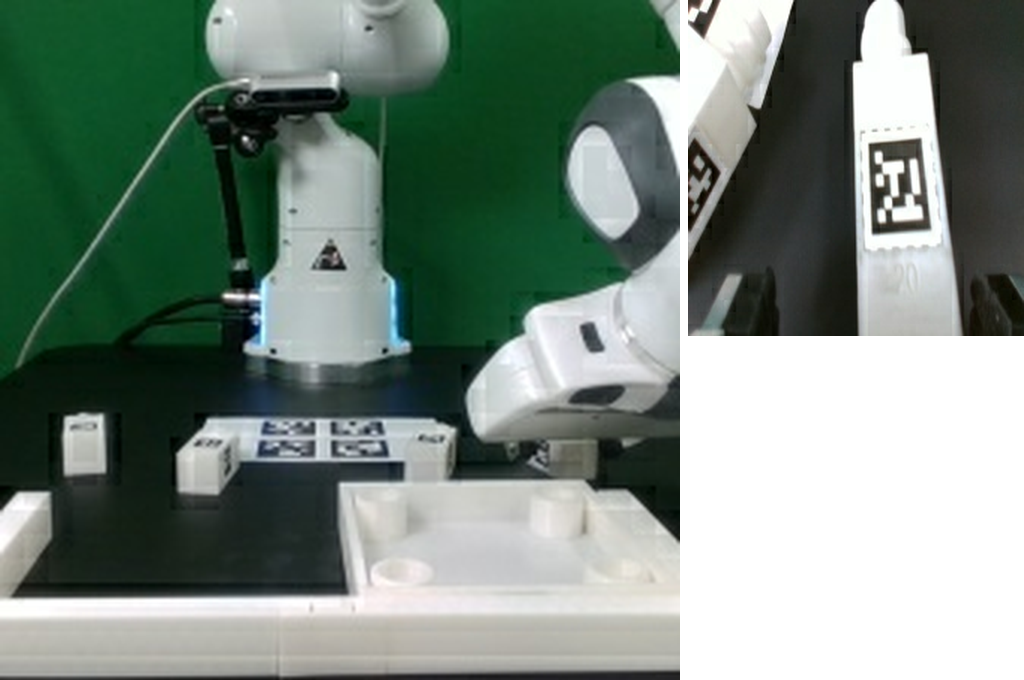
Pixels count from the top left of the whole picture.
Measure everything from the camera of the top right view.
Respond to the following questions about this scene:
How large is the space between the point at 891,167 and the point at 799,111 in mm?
65

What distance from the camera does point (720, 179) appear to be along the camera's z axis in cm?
11.3

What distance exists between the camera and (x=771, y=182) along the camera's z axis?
119 millimetres

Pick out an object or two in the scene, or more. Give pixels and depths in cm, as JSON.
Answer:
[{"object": "white leg", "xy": [897, 165], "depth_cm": 8.3}]

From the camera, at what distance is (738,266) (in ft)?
0.357

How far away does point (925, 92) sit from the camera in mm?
90

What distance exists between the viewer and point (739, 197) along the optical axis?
0.385 feet

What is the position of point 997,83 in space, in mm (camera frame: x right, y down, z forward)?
(74, -24, 126)

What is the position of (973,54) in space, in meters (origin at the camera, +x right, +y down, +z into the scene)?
(0.064, -0.034, 0.132)

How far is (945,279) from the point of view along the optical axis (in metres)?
0.072

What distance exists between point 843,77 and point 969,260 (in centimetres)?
8.2

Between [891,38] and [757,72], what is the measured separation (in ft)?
0.232

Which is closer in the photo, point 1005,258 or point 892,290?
point 892,290

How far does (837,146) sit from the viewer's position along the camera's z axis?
0.122m

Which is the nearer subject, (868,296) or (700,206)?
(868,296)

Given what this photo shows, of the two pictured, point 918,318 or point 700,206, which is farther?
point 700,206

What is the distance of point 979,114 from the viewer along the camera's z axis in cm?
12.2

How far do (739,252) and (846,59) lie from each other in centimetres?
7.9
